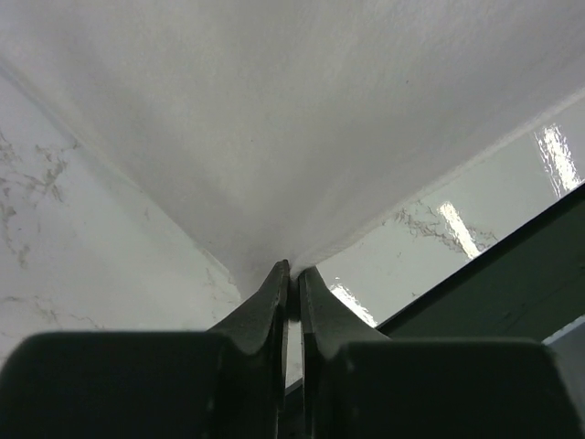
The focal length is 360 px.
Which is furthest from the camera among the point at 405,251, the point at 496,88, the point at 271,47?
the point at 405,251

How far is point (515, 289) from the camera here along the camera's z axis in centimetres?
29.3

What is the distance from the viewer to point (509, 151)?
0.242 meters

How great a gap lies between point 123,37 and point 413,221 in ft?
0.677

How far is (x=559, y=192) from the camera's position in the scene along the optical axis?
10.38 inches

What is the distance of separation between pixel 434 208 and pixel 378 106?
0.282 feet

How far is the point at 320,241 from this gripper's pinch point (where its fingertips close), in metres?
0.096

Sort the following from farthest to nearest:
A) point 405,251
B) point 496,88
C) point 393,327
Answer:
point 393,327
point 405,251
point 496,88

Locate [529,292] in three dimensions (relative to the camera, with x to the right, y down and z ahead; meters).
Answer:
(0.194, 0.059, 0.296)

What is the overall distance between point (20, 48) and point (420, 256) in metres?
0.269

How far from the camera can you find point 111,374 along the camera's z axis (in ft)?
0.103

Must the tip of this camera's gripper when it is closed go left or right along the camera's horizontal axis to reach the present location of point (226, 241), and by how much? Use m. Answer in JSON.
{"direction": "left", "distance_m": 0.045}

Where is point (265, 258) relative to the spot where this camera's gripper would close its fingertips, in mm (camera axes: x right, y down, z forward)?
(-20, 6, 93)

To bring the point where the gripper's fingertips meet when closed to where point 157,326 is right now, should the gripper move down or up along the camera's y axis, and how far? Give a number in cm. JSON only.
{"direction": "down", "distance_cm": 5.7}

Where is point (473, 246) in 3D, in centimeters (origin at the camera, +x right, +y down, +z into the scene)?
(13.4, 1.9, 27.2)

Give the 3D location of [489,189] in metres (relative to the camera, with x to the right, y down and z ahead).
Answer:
(0.136, -0.022, 0.253)

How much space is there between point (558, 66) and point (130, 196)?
27.1 cm

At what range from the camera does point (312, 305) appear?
0.094 meters

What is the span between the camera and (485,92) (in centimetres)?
21.9

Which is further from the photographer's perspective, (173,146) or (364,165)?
(364,165)

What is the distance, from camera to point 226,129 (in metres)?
0.204

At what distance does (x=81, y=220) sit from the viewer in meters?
0.213

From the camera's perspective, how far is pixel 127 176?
20.7 cm

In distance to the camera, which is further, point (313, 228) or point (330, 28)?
point (313, 228)

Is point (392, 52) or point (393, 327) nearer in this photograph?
point (392, 52)

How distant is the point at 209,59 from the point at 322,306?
0.492 ft
